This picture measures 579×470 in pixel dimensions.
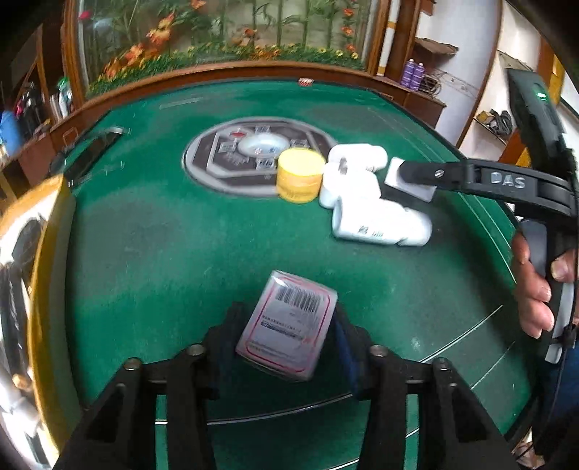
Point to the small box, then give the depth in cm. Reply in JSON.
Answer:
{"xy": [289, 331], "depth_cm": 9.0}

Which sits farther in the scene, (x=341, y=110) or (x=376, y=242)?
(x=341, y=110)

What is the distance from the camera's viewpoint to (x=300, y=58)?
2.989 ft

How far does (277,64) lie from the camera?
2.872 ft

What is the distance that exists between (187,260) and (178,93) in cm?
52.8

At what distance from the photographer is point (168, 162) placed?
22.0 cm

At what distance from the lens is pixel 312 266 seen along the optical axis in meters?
0.155

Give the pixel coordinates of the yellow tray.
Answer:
(50, 289)

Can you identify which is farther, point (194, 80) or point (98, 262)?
point (194, 80)

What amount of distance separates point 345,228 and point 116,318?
0.176 m

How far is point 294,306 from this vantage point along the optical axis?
0.096 m

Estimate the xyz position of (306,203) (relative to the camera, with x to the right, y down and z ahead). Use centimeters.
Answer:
(1.8, -4.1, 19.3)

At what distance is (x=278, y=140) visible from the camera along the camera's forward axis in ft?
0.845

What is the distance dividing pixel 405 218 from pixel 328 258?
0.069 metres

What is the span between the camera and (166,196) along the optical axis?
0.187 metres

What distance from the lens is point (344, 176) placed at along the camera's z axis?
0.582ft

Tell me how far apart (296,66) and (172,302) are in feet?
4.264

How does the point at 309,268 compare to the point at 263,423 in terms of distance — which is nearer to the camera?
the point at 263,423

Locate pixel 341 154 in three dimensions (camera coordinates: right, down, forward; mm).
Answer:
(52, -91, 193)
